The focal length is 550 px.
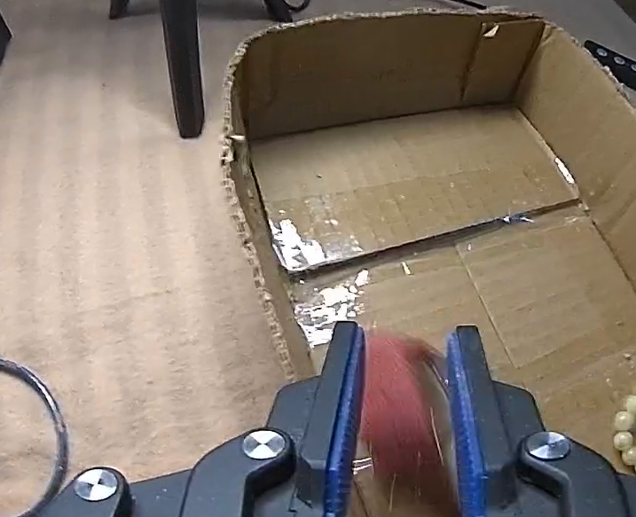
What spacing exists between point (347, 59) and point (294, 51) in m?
0.027

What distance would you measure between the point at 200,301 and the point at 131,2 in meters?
0.239

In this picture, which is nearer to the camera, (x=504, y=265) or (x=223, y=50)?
(x=504, y=265)

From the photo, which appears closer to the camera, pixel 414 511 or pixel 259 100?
pixel 414 511

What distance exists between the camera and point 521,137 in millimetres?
274

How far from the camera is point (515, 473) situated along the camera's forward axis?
7.7 cm

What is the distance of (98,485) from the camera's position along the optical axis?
0.245ft

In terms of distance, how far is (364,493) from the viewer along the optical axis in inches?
6.98

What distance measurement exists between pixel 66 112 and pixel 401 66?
0.185 metres

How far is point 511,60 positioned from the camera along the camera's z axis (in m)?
0.264

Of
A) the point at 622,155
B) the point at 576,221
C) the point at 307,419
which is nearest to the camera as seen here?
the point at 307,419

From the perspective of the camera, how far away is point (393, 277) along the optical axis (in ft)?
0.744

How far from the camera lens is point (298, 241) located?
0.759ft

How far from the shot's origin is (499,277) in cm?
22.9

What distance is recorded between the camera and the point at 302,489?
0.255 feet

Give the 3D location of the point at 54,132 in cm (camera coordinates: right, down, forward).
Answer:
(-14.5, -6.4, 26.8)

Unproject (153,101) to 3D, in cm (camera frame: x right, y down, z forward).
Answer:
(-9.3, -8.4, 28.5)

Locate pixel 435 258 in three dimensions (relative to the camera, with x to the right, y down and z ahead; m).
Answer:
(0.051, 0.000, 0.232)

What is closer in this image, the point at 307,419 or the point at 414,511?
the point at 307,419

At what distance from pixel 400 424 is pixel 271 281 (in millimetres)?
62

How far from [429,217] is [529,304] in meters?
0.059

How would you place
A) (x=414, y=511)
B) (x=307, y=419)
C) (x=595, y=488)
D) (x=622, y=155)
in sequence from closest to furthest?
(x=595, y=488) → (x=307, y=419) → (x=414, y=511) → (x=622, y=155)

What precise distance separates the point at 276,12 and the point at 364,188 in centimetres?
15.7
